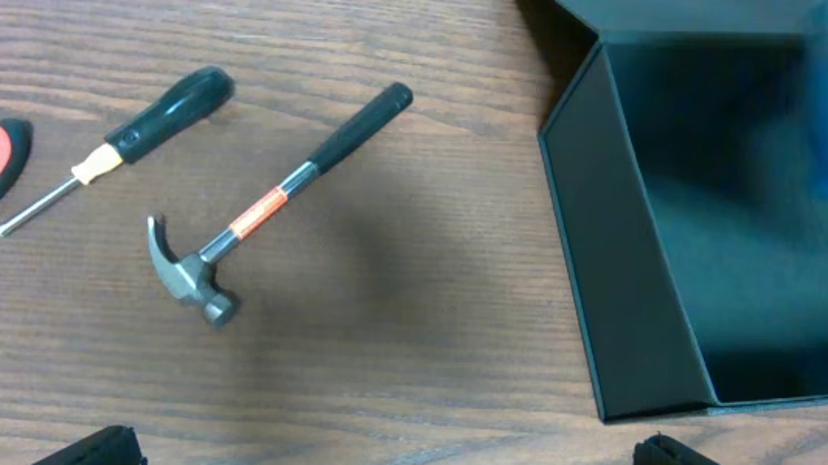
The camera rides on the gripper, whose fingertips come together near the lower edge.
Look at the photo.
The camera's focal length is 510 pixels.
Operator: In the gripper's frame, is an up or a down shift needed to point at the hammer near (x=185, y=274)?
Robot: Down
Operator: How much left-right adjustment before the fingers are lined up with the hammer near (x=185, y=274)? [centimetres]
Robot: Left 10.1 cm
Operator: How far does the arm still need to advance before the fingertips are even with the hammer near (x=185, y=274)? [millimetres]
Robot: 156 mm
